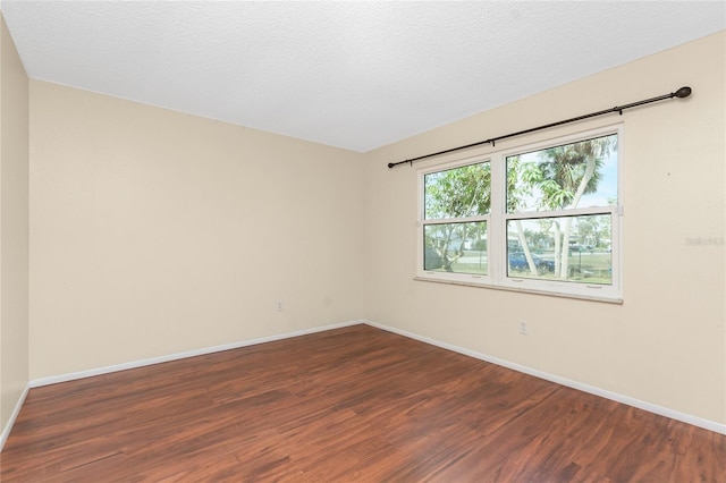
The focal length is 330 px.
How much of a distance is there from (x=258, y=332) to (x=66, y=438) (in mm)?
2048

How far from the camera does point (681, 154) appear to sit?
2322 millimetres

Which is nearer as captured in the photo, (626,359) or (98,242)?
(626,359)

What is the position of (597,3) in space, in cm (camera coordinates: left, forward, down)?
(-137, 194, -139)

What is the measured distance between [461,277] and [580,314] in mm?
1264

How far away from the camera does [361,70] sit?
2664mm

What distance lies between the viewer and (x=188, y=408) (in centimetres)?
243

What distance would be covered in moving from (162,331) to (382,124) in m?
3.26

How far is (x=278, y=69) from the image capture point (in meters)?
2.65

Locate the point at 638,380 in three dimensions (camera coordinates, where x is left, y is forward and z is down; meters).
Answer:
(-2.05, 2.47, 1.03)

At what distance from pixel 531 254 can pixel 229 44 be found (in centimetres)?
312

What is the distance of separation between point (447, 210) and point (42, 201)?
3.94m

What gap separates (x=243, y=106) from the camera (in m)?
3.36

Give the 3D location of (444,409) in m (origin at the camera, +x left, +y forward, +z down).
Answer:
(-0.59, 2.42, 1.22)

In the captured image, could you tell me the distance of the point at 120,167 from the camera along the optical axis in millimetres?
3154

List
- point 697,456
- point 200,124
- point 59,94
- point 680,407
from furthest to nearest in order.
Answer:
point 200,124
point 59,94
point 680,407
point 697,456

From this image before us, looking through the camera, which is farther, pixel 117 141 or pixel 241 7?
pixel 117 141

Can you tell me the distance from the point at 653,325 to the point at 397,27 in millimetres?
2759

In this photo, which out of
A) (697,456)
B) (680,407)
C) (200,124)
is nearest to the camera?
(697,456)

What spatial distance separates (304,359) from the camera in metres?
3.44

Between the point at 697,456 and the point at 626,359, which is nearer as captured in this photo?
the point at 697,456

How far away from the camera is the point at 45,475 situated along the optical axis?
171 cm

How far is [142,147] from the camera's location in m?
3.26
